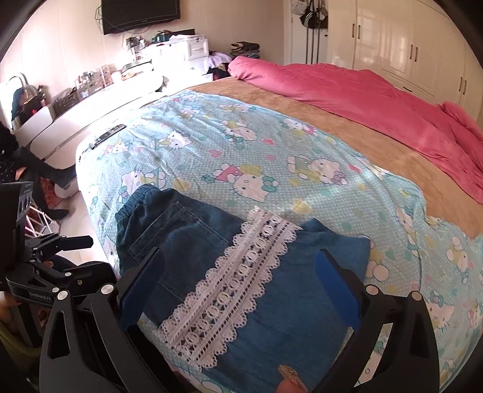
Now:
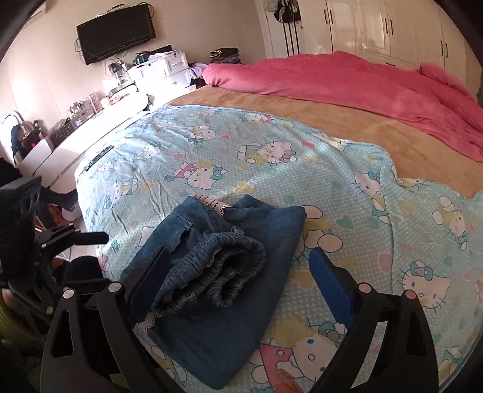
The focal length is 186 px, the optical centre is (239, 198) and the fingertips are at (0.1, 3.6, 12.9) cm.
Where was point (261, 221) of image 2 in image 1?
[330, 246]
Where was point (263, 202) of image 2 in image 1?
[326, 227]
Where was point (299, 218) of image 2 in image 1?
[366, 250]
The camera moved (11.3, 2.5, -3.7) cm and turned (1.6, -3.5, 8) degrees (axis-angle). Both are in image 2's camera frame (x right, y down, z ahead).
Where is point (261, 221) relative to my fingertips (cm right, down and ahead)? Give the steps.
Same point in image 1: (330, 246)
Lens distortion: too large to triangulate
Estimated depth ≈ 23.6 cm
Right of the camera = (x - centre x) · depth / focal length = (261 - 239) · 23.6 / 186 = 2.8 cm
Down from the camera = (y - centre y) · depth / focal length = (221 - 198) · 23.6 / 186 = 2.9 cm
From the fingertips = (right, down, depth) - fingertips = (2.8, 2.9, 23.6) - (0.1, 3.6, 12.9) = (2.7, -0.7, 10.7) cm
Between the fingers? no
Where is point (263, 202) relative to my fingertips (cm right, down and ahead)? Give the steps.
Same point in image 1: (326, 227)
Lens distortion: too large to triangulate
Estimated depth ≈ 27.1 cm
Right of the camera = (x - centre x) · depth / focal length = (263 - 239) · 27.1 / 186 = 3.5 cm
Down from the camera = (y - centre y) · depth / focal length = (202 - 198) · 27.1 / 186 = 0.6 cm
From the fingertips = (right, down, depth) - fingertips = (3.5, 0.6, 27.1) - (0.1, 3.6, 12.9) = (3.4, -3.0, 14.2) cm
Between the fingers? no
